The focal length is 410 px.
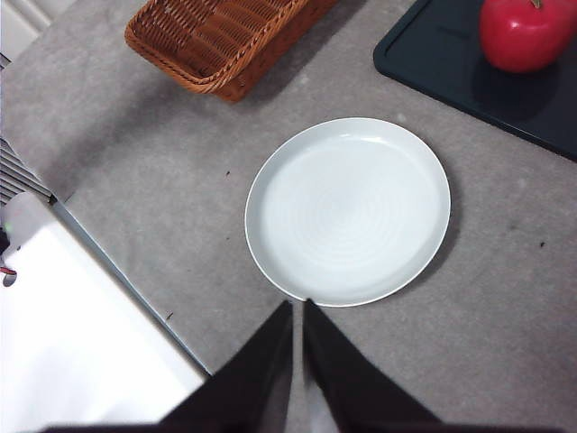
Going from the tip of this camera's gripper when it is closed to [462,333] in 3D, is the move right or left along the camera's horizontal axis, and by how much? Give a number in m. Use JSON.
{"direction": "right", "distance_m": 0.125}

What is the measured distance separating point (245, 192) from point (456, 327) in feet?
0.767

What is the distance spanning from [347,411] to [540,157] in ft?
1.153

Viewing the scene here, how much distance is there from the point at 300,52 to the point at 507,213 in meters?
0.291

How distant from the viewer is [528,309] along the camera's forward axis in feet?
0.995

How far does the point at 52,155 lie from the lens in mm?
535

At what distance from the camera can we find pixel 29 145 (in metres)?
0.559

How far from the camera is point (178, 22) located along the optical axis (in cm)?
52.5

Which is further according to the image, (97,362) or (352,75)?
(352,75)

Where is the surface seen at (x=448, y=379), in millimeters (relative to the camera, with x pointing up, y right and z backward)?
(-121, 112, -300)

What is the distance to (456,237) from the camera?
0.340 metres

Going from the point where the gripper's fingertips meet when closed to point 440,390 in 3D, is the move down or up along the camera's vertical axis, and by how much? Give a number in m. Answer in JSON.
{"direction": "down", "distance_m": 0.099}

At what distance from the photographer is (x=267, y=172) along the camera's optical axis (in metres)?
0.406

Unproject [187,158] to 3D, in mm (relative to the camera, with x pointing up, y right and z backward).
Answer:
(65, -123, -465)

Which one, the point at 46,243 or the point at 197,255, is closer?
the point at 197,255

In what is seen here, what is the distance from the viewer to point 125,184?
476 mm

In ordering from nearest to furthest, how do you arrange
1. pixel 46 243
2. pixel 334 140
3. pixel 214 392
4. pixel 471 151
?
1. pixel 214 392
2. pixel 471 151
3. pixel 334 140
4. pixel 46 243

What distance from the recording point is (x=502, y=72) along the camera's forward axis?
0.385 m

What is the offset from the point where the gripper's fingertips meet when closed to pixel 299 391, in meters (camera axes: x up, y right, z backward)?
(-0.112, 0.002, -0.205)

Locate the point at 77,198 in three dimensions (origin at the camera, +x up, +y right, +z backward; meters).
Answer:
(0.020, -0.262, -0.490)

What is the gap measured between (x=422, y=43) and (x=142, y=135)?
1.110 feet

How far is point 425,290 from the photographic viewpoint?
1.083 feet

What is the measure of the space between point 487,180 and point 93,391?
0.402m

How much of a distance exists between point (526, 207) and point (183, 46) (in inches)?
17.59

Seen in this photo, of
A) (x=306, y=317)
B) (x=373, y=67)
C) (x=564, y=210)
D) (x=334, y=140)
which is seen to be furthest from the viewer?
(x=373, y=67)

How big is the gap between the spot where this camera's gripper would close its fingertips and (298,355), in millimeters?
232
